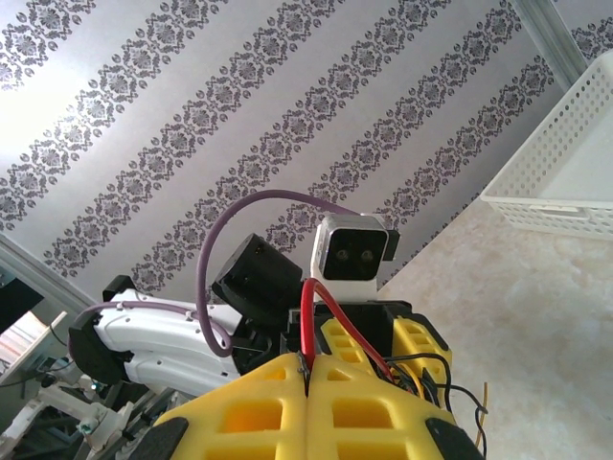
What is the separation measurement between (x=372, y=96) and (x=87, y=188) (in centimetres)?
55.9

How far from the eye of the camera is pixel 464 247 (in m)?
0.659

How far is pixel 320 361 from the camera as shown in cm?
8.6

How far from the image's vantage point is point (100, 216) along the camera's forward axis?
702 mm

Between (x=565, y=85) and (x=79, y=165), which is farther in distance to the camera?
(x=565, y=85)

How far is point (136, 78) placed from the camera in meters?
0.650

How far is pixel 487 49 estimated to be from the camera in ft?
2.407

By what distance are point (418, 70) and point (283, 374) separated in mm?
763

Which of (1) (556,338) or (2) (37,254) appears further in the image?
(2) (37,254)

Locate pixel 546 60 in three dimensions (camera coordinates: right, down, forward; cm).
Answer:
(48.6, -35.1, 75.6)

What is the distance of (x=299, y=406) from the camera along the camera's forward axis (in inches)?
2.66

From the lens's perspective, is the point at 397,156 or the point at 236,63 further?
the point at 397,156

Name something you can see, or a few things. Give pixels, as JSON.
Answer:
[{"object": "red cable", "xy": [306, 316]}]

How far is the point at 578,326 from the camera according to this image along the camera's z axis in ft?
1.361

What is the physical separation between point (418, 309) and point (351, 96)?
1.347 feet

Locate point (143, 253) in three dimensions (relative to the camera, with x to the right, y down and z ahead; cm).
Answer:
(-31.9, 3.8, 73.3)

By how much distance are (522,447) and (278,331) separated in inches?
10.66

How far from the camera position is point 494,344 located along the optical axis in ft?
1.562
